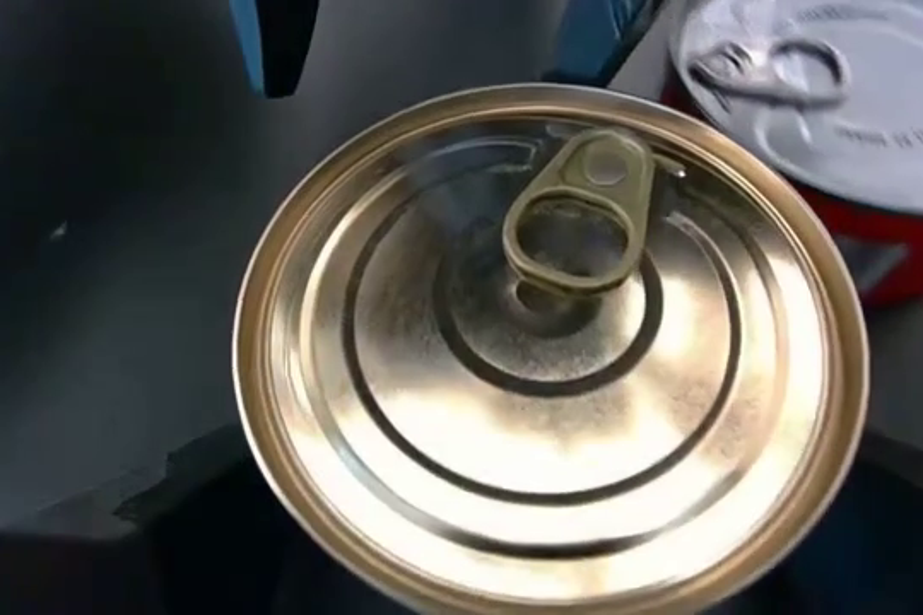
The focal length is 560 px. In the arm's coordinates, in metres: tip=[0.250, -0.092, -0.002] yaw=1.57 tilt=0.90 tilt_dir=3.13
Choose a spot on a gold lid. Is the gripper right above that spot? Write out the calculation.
Gold lid: at (552, 349)
Where the gripper would land: (531, 409)
Gap right in the picture ≈ 0.001 m
Gap up in the picture ≈ -0.003 m
Picture right, in the arm's axes = (cos(yaw), sin(yaw)) = (cos(1.57), sin(1.57)) = (0.001, 1.000)
Picture up, in the arm's axes = (-sin(yaw), cos(yaw)) = (-1.000, 0.001)
Move = gap right · picture right + gap up · picture up = 0.001 · (0.001, 1.000) + (-0.003) · (-1.000, 0.001) = (0.003, 0.001) m
New position = tip + move = (0.250, -0.092) + (0.003, 0.001) = (0.253, -0.091) m
Length of the move = √(0.003² + 0.001²) = 0.003 m
Lined up (within 0.02 m)? 0.003 < 0.02, so yes
